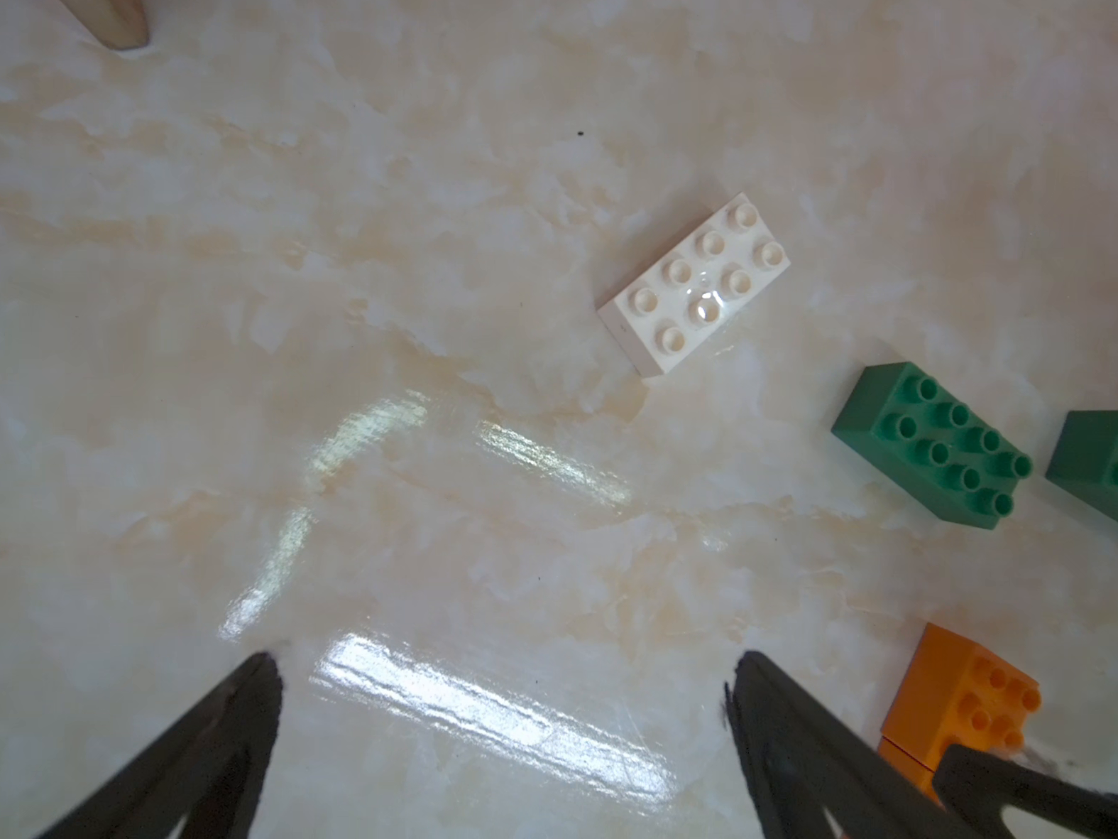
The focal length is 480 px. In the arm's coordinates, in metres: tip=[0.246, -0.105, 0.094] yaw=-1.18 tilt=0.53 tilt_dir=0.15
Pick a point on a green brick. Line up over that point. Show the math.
Green brick: at (904, 423)
Going straight down, the gripper lands at: (480, 558)
Offset right in the picture: about 0.158 m
Offset up in the picture: about 0.047 m
Picture right, in the arm's axes = (cos(yaw), sin(yaw)) = (cos(-1.18), sin(-1.18)) = (0.381, -0.925)
Picture up, in the arm's axes = (-sin(yaw), cos(yaw)) = (0.925, 0.381)
Move = offset right * picture right + offset up * picture up = 0.158 * (0.381, -0.925) + 0.047 * (0.925, 0.381) = (0.104, -0.128) m
Target = tip + move = (0.246, -0.105) + (0.104, -0.128) = (0.350, -0.233) m
Length of the move = sqrt(0.104^2 + (-0.128)^2) = 0.165 m
Lined up before moving (within 0.02 m)? 0.165 >= 0.02, so no
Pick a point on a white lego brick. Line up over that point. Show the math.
White lego brick: at (686, 295)
Going straight down, the gripper lands at: (480, 558)
Offset right in the picture: about 0.072 m
Offset up in the picture: about 0.089 m
Picture right, in the arm's axes = (cos(yaw), sin(yaw)) = (cos(-1.18), sin(-1.18)) = (0.381, -0.925)
Picture up, in the arm's axes = (-sin(yaw), cos(yaw)) = (0.925, 0.381)
Move = offset right * picture right + offset up * picture up = 0.072 * (0.381, -0.925) + 0.089 * (0.925, 0.381) = (0.110, -0.033) m
Target = tip + move = (0.246, -0.105) + (0.110, -0.033) = (0.356, -0.138) m
Length of the move = sqrt(0.110^2 + (-0.033)^2) = 0.115 m
Lined up before moving (within 0.02 m)? 0.115 >= 0.02, so no
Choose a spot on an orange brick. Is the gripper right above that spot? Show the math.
Orange brick: at (966, 698)
Going straight down, the gripper lands at: (480, 558)
Offset right in the picture: about 0.184 m
Offset up in the picture: about -0.051 m
Picture right, in the arm's axes = (cos(yaw), sin(yaw)) = (cos(-1.18), sin(-1.18)) = (0.381, -0.925)
Picture up, in the arm's axes = (-sin(yaw), cos(yaw)) = (0.925, 0.381)
Move = offset right * picture right + offset up * picture up = 0.184 * (0.381, -0.925) + (-0.051) * (0.925, 0.381) = (0.023, -0.190) m
Target = tip + move = (0.246, -0.105) + (0.023, -0.190) = (0.269, -0.295) m
Length of the move = sqrt(0.023^2 + (-0.190)^2) = 0.191 m
Lined up (within 0.02 m)? 0.191 >= 0.02, so no
